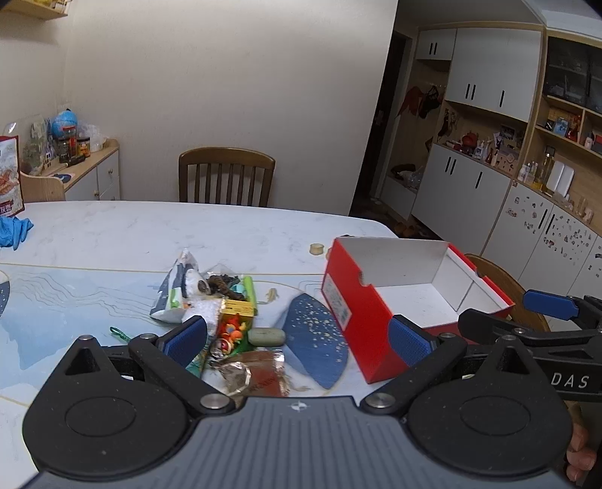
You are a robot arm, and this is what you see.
The depth of the white desk at pixel column 151, row 230 is 569 mm.
The straight-line distance between the white desk at pixel column 151, row 230 and the point at column 356, row 299 is 463 mm.
Measured from the camera, the point at column 108, row 153 is 956 mm away.
The camera is separated from the point at column 157, row 161 by 1195 mm.
The direct distance between the point at column 314, row 101 and the point at column 108, row 153 works out to 996 mm.
Of the point at column 356, row 299 and the point at column 374, row 89, the one sitting further away is the point at column 374, row 89.
Going straight from the point at column 374, row 89 to the point at column 415, row 164 covers 1917 mm.
